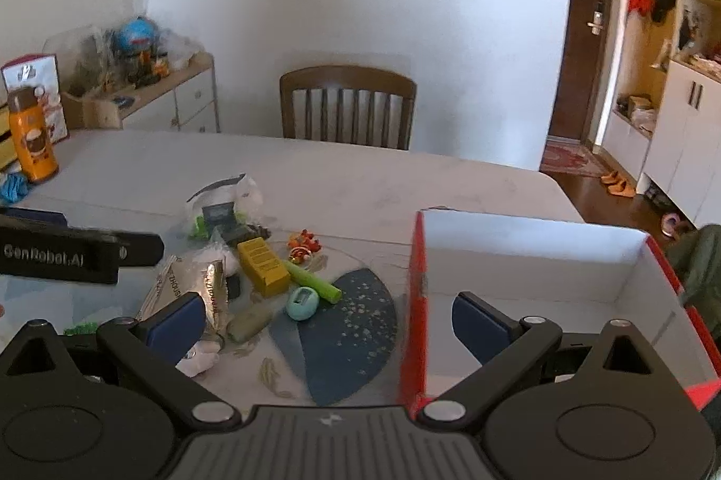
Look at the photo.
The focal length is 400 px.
Prompt: I'm curious how wide the yellow box located at (261, 265) is. Reply in plain English.
Response: The real-world width of the yellow box located at (261, 265) is close to 1.5 inches.

Prompt: Is the orange flask located at (30, 134) farther from the camera than the yellow box located at (261, 265), or is it the other way around? Reply in plain English.
Response: As for the orange flask located at (30, 134) and the yellow box located at (261, 265), the farther away is the orange flask.

Prompt: How far is the yellow box located at (261, 265) away from the orange flask located at (30, 134)? Reply in plain English.
Response: The distance separating the yellow box located at (261, 265) and the orange flask located at (30, 134) is roughly 22.0 inches.

